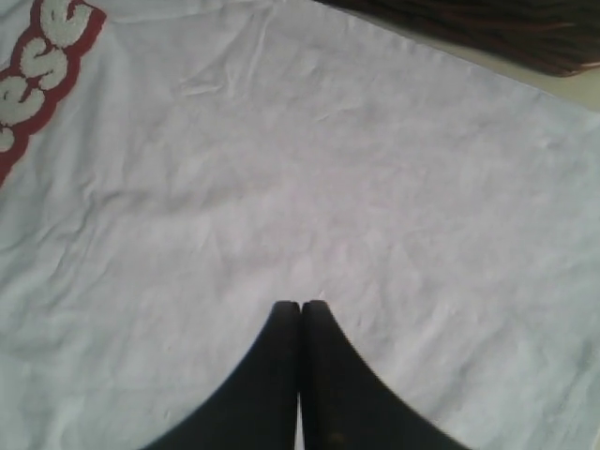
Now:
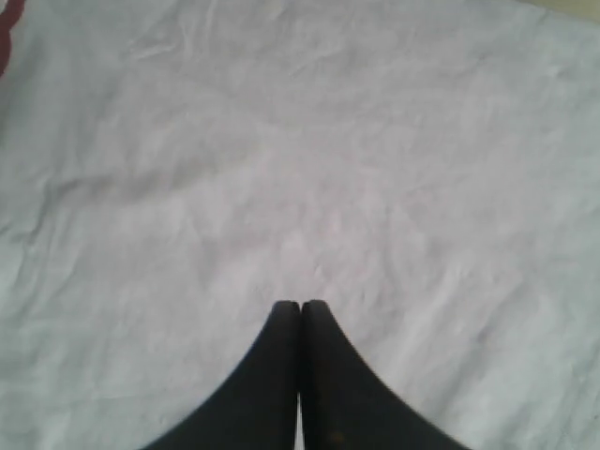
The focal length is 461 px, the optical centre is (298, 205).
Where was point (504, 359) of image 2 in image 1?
[481, 394]
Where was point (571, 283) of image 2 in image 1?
[547, 331]
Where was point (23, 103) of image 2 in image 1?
[83, 121]
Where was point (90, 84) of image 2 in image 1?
[143, 112]
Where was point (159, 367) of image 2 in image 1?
[170, 365]
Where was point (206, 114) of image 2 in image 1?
[240, 147]
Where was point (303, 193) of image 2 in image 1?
[316, 224]
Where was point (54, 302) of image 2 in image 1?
[85, 296]
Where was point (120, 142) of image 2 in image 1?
[162, 164]
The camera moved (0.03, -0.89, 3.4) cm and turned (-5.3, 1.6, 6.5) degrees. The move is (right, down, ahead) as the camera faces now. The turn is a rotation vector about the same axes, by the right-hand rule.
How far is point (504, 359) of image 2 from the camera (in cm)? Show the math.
Match in image 1: (481, 394)
Lens distortion: small
Corrected for the turn = (481, 394) rotated by (5.3, -1.6, -6.5) degrees = (478, 324)
Disparity in y = 324 - 359 = -35 px
Pixels from centre = 324 - 205 = 119 px
Depth = (focal length * move down - pixels from centre * move ahead) / disparity = (461 * (-0.89) - 119 * 3.4) / (-35) = (-410.29 - 404.6) / (-35) = -814.89 / (-35) = 23.3 cm
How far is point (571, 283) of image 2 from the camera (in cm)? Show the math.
Match in image 1: (547, 331)
Lens distortion: small
Corrected for the turn = (547, 331) rotated by (5.3, -1.6, -6.5) degrees = (536, 258)
Disparity in x = 536 - 571 = -35 px
Pixels from centre = 536 - 298 = 238 px
Depth = (focal length * move right - pixels from centre * move ahead) / disparity = (461 * 0.03 - 238 * 3.4) / (-35) = (13.83 - 809.2) / (-35) = -795.37 / (-35) = 22.7 cm
